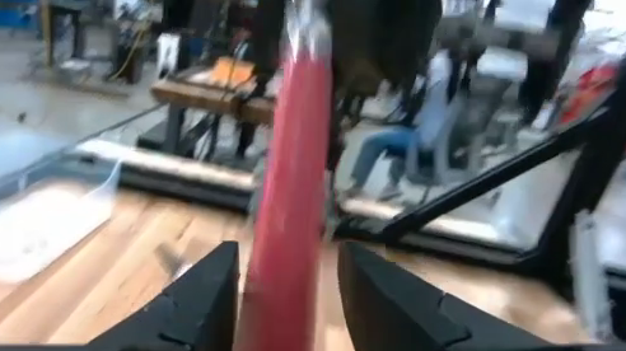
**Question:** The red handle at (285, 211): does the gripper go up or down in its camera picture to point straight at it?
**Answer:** up

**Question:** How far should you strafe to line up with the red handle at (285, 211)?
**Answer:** 0.3 cm left

